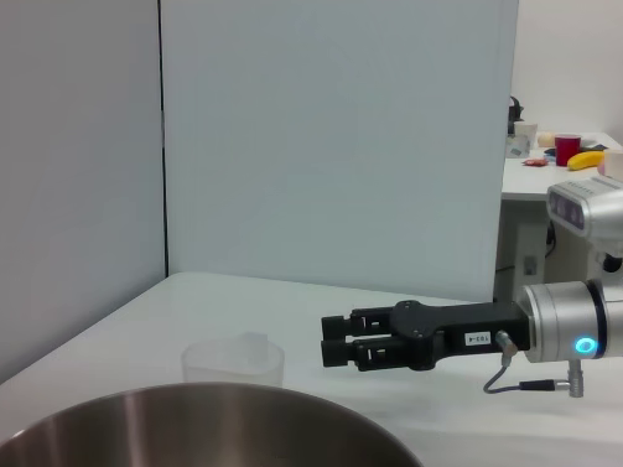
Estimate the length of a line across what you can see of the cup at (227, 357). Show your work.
Actual size ≈ 7.1 cm
Opposite edges: (182, 355), (284, 360)
Size in the image = √((284 − 182)² + (360 − 355)²) = 102 px
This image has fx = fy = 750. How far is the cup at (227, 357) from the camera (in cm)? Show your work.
Distance from the camera = focal length × actual size / size in the image = 750 × 7.1 / 102 = 52.2 cm
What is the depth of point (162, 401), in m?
0.439
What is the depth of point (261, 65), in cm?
85.8
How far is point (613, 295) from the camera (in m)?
0.498
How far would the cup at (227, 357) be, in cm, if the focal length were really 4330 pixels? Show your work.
Distance from the camera = focal length × actual size / size in the image = 4330 × 7.1 / 102 = 301.4 cm
